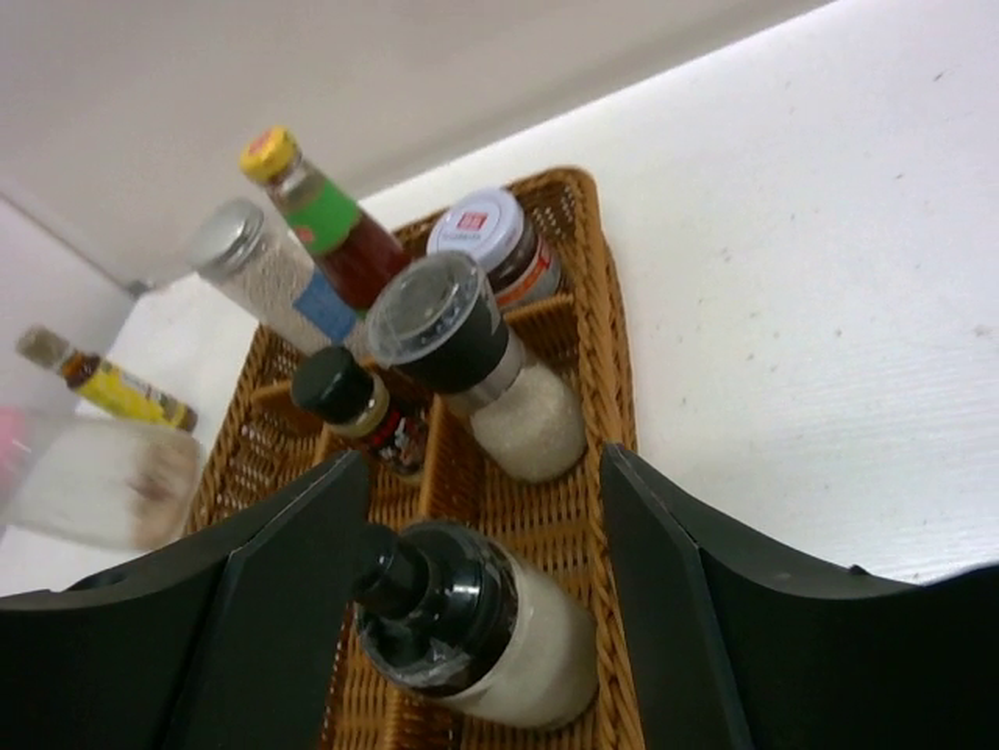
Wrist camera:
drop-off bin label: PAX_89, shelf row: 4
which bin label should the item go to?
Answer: PAX_89
Looking at this photo, what's the depth of the grinder seen at (470, 617)? No need to be exact. Don't use digits.
Answer: Twenty centimetres
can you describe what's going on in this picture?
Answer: a brown wicker basket with dividers sits on a white surface, holding several jars and bottles that look like seasonings and sauces. a couple more containers stand off to the left, outside the basket. the dark fingers of a gripper reach in from the bottom of the view.
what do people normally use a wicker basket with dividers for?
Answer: storing and organizing small items
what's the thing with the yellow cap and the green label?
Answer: it's a glass bottle with dark reddish sauce in it.
